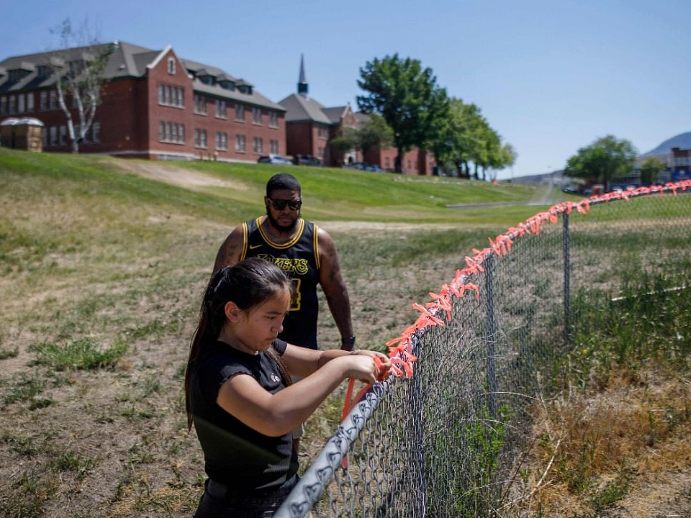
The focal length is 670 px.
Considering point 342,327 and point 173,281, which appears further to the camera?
point 173,281

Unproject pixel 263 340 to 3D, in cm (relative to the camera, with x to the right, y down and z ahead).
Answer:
(-29, 29, 237)

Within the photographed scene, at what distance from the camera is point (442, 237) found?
53.0 feet

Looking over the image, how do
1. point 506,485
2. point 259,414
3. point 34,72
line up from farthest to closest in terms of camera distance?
point 34,72, point 506,485, point 259,414

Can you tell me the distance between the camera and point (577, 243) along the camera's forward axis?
823cm

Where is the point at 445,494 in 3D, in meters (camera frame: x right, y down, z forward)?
(0.51, 1.20, 3.37)

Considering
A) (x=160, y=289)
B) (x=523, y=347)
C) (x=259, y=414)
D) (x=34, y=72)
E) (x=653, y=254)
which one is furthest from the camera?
(x=34, y=72)

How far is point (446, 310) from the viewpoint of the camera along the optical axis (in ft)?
10.7

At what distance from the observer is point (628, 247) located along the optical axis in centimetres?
888

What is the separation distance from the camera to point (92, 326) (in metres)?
9.29

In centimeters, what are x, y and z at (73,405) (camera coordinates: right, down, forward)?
(-251, 136, 631)

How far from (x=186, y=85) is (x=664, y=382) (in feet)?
208

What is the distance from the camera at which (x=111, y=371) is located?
24.1ft

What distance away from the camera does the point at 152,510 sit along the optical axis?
4466 millimetres

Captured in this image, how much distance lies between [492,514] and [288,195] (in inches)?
85.8

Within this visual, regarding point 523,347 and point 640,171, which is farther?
point 640,171

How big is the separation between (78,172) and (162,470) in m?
23.4

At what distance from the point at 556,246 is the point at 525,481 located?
5041mm

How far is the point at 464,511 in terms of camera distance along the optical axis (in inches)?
137

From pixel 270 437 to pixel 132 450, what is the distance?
137 inches

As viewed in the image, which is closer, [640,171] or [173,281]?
[173,281]

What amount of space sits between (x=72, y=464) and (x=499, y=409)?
10.4 ft

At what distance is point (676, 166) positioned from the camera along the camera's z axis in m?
64.3
